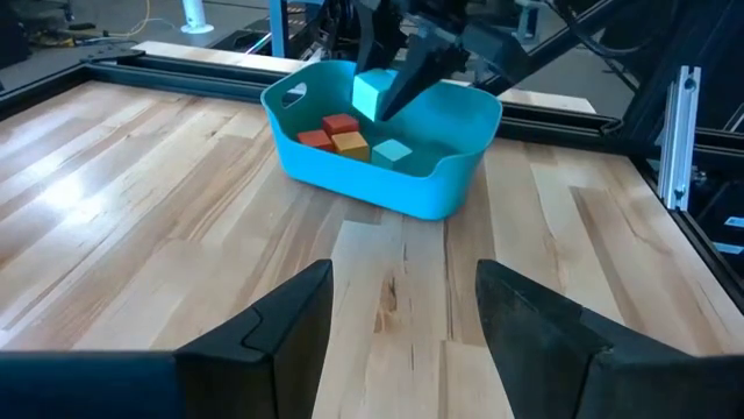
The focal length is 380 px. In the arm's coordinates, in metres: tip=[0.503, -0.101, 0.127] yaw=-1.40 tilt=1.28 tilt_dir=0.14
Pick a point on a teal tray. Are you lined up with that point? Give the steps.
Teal tray: pixel (445, 126)
Spot straight below the gripper: below the picture
Gap right in the picture: about 0.074 m
Gap up in the picture: about 0.310 m
Picture right, in the arm's axes = (cos(yaw), sin(yaw)) = (cos(-1.40), sin(-1.40)) = (0.170, -0.985)
Picture up, in the arm's axes = (-sin(yaw), cos(yaw)) = (0.985, 0.170)
Move = gap right * picture right + gap up * picture up = 0.074 * (0.170, -0.985) + 0.310 * (0.985, 0.170) = (0.318, -0.020) m
Goal = tip + move = (0.503, -0.101) + (0.318, -0.020) = (0.821, -0.121) m
Distance to move = sqrt(0.318^2 + (-0.020)^2) = 0.319 m
Lined up (within 0.02 m)? 0.319 >= 0.02, so no
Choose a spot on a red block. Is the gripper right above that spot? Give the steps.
Red block: pixel (340, 123)
Spot straight below the gripper: below the picture
Gap right in the picture: about -0.041 m
Gap up in the picture: about 0.304 m
Picture right, in the arm's axes = (cos(yaw), sin(yaw)) = (cos(-1.40), sin(-1.40)) = (0.170, -0.985)
Picture up, in the arm's axes = (-sin(yaw), cos(yaw)) = (0.985, 0.170)
Move = gap right * picture right + gap up * picture up = -0.041 * (0.170, -0.985) + 0.304 * (0.985, 0.170) = (0.292, 0.092) m
Goal = tip + move = (0.503, -0.101) + (0.292, 0.092) = (0.795, -0.009) m
Distance to move = sqrt(0.292^2 + 0.092^2) = 0.306 m
Lined up (within 0.02 m)? 0.306 >= 0.02, so no
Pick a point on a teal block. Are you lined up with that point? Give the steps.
Teal block: pixel (391, 153)
Spot straight below the gripper: below the picture
Gap right in the picture: about 0.013 m
Gap up in the picture: about 0.249 m
Picture right, in the arm's axes = (cos(yaw), sin(yaw)) = (cos(-1.40), sin(-1.40)) = (0.170, -0.985)
Picture up, in the arm's axes = (-sin(yaw), cos(yaw)) = (0.985, 0.170)
Move = gap right * picture right + gap up * picture up = 0.013 * (0.170, -0.985) + 0.249 * (0.985, 0.170) = (0.247, 0.030) m
Goal = tip + move = (0.503, -0.101) + (0.247, 0.030) = (0.750, -0.071) m
Distance to move = sqrt(0.247^2 + 0.030^2) = 0.249 m
Lined up (within 0.02 m)? 0.249 >= 0.02, so no
